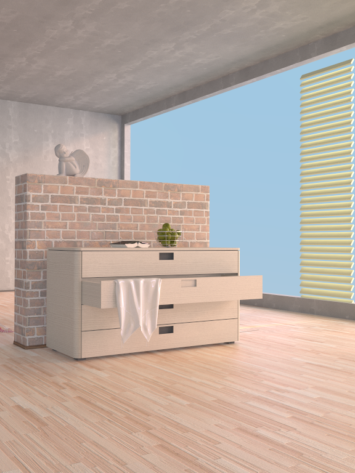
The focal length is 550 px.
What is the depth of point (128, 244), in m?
3.280
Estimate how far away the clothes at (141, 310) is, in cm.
288.0
